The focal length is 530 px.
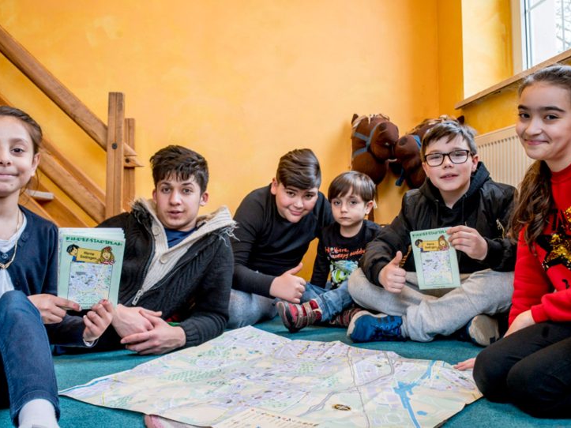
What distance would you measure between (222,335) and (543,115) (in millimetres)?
1182

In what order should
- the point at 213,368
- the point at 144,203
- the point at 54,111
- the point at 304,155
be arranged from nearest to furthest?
the point at 213,368 < the point at 144,203 < the point at 304,155 < the point at 54,111

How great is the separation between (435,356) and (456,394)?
1.41 ft

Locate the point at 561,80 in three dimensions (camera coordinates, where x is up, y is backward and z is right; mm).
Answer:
(306, -1219, 636)

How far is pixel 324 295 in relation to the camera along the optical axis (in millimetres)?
2139

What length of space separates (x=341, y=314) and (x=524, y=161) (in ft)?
3.67

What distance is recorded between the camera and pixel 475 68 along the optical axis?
306 cm

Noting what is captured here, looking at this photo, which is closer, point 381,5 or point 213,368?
point 213,368

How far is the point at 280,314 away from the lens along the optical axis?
198 centimetres

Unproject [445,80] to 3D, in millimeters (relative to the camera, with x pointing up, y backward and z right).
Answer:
(833, -3308, 998)

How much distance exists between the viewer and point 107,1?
3144 mm

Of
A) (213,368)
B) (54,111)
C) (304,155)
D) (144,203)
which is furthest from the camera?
(54,111)

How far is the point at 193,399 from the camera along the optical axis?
1146mm

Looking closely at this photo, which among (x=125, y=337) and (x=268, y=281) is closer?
(x=125, y=337)

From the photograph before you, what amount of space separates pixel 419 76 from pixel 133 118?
1.81m

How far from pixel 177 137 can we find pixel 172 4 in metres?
0.81

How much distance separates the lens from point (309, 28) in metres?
3.32

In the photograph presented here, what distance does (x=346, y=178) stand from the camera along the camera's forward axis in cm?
240

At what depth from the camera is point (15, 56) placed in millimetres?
2472

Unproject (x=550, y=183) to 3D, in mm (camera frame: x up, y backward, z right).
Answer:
(74, -1285, 643)

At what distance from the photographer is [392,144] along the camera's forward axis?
9.79 ft

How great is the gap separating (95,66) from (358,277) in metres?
2.11

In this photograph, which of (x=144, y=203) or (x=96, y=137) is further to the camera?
(x=96, y=137)
